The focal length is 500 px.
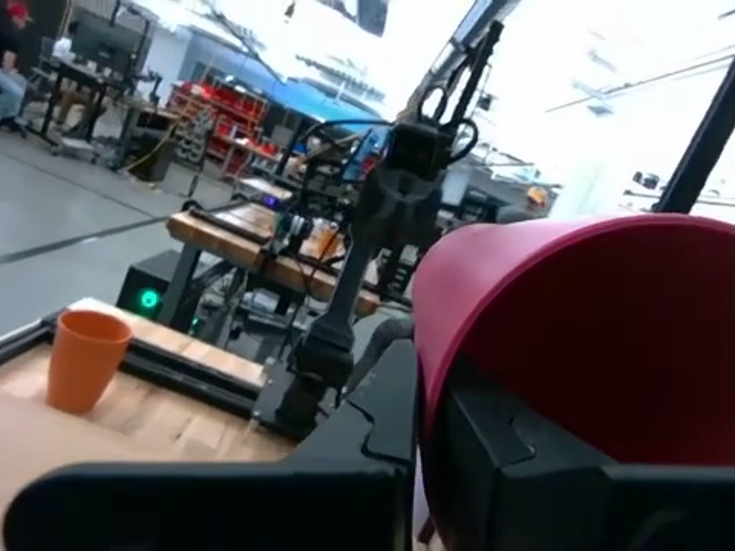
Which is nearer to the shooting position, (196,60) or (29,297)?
(29,297)

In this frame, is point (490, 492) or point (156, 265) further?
point (156, 265)

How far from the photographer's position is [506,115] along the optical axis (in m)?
4.75

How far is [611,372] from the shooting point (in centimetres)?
13.9

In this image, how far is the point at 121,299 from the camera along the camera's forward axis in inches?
84.56

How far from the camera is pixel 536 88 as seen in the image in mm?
4657

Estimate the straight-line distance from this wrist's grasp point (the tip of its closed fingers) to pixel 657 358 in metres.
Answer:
0.07

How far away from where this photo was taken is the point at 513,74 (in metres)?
4.64

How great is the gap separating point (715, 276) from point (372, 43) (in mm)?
5323

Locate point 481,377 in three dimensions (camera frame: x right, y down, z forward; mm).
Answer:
(19, 17, 84)

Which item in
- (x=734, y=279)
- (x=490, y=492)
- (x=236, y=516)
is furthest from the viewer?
(x=734, y=279)

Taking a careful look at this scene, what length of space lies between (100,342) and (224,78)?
5120mm

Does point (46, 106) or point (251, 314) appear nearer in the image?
point (251, 314)

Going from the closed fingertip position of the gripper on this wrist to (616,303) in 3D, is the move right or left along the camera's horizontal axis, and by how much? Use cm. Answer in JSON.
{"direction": "right", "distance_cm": 5.3}

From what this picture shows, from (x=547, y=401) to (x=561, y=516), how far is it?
111mm

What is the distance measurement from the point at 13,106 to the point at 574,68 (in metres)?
5.35

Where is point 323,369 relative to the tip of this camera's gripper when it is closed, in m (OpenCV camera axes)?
(-0.076, 0.116, 0.610)

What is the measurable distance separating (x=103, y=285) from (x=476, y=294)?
3300 mm

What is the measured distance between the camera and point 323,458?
5.8cm

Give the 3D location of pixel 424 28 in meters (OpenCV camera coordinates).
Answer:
(0.567, -2.428, 4.852)

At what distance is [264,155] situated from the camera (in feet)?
16.94

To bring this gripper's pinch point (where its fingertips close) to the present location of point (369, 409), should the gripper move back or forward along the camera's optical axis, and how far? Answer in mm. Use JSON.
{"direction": "back", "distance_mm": 37}

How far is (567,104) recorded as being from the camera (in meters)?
4.67

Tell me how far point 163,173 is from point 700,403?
5.86 meters

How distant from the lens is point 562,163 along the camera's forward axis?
4.81 metres

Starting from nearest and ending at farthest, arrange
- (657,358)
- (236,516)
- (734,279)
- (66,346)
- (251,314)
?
(236,516) < (734,279) < (657,358) < (66,346) < (251,314)

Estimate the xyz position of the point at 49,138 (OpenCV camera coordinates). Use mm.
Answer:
(-3263, -1409, 5168)
